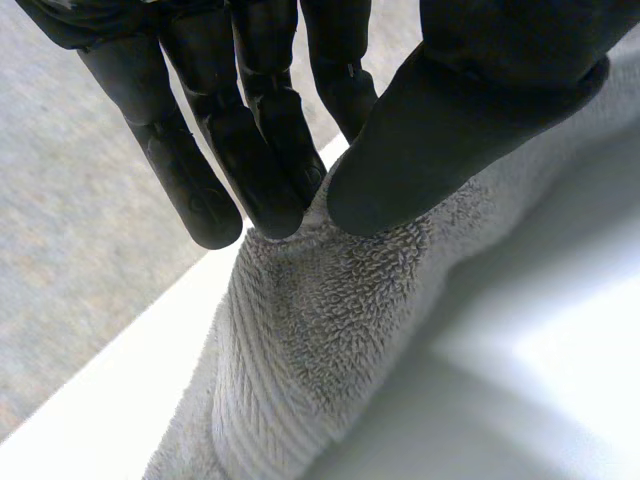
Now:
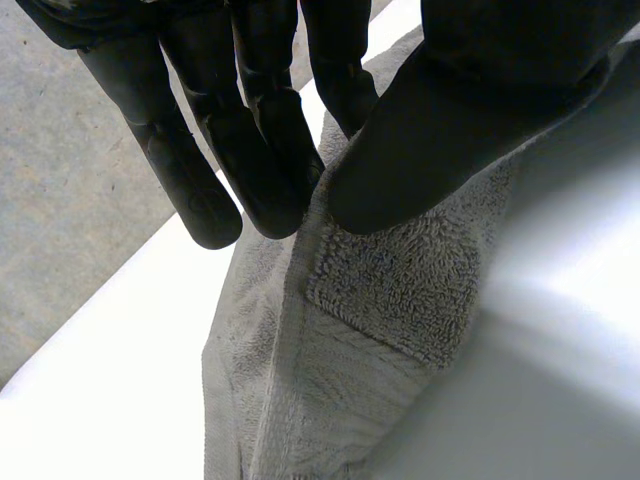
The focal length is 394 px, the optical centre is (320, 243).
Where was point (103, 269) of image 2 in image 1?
[99, 338]
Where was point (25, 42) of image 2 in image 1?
[44, 109]
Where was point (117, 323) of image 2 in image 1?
[107, 405]
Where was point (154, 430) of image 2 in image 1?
out of view
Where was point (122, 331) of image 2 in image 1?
[112, 417]
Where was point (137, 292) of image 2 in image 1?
[133, 369]
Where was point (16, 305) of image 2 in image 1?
[1, 378]
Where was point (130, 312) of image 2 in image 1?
[123, 393]
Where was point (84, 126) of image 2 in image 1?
[93, 190]
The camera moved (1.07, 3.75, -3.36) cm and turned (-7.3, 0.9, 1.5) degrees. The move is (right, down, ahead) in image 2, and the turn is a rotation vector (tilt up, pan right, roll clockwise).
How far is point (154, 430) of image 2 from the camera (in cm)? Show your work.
Same point in image 1: out of view, so can't triangulate
Depth ≈ 36.5 cm
